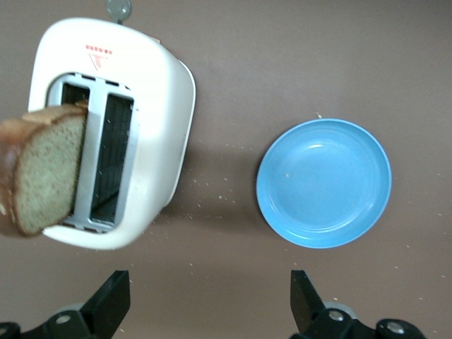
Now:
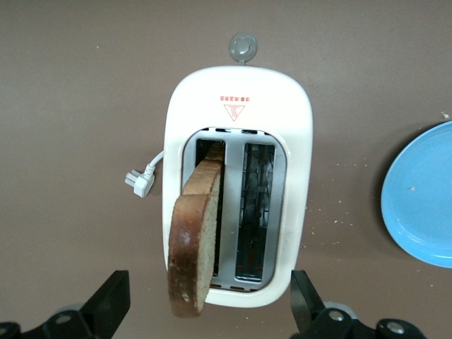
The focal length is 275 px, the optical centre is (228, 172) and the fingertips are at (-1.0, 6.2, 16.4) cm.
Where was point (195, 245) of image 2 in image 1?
[13, 159]
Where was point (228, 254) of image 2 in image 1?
[84, 196]
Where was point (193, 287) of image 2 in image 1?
[10, 199]
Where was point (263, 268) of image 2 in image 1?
[116, 212]
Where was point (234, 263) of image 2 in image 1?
[88, 205]
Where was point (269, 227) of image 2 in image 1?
[123, 174]
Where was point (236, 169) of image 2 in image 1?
[99, 117]
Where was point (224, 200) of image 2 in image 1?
[85, 145]
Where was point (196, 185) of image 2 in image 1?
[39, 115]
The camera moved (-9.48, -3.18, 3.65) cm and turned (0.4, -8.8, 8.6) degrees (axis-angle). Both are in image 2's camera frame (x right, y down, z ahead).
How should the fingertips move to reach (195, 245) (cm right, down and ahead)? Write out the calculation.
Match in image 1: (13, 159)
Lens distortion: small
Without the rotation = (13, 159) rotated by (-0.4, 8.8, -8.6) degrees = (75, 188)
Disparity in x = 75 - 195 = -120 px
Pixels from centre = 75 - 228 = -153 px
Depth = (focal length * move right - pixels from centre * move ahead) / disparity = (275 * (-9.48) - (-153) * 3.65) / (-120) = (-2607 - (-558.45)) / (-120) = -2048.55 / (-120) = 17.1 cm
Right of the camera = (x - centre x) * depth / focal length = (195 - 228) * 17.1 / 275 = -2.1 cm
Down from the camera = (y - centre y) * depth / focal length = (245 - 172) * 17.1 / 275 = 4.5 cm
From the fingertips = (right, down, depth) - fingertips = (-2.1, 4.5, 17.1) - (-1.0, 6.2, 16.4) = (-1.1, -1.7, 0.7) cm
If I closed now, would that point be between the fingertips? maybe
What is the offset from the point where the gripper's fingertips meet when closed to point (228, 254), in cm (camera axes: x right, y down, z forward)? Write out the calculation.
Match in image 1: (84, 196)
Lens distortion: small
Without the rotation = (84, 196) rotated by (-0.4, 8.8, -8.6) degrees = (139, 213)
Disparity in x = 139 - 228 = -89 px
Pixels from centre = 139 - 228 = -89 px
Depth = (focal length * move right - pixels from centre * move ahead) / disparity = (275 * (-9.48) - (-89) * 3.65) / (-89) = (-2607 - (-324.85)) / (-89) = -2282.15 / (-89) = 25.6 cm
Right of the camera = (x - centre x) * depth / focal length = (228 - 228) * 25.6 / 275 = 0.0 cm
Down from the camera = (y - centre y) * depth / focal length = (254 - 172) * 25.6 / 275 = 7.6 cm
From the fingertips = (right, down, depth) - fingertips = (0.0, 7.6, 25.6) - (-1.0, 6.2, 16.4) = (1.0, 1.4, 9.2) cm
If I closed now, would that point be between the fingertips? no
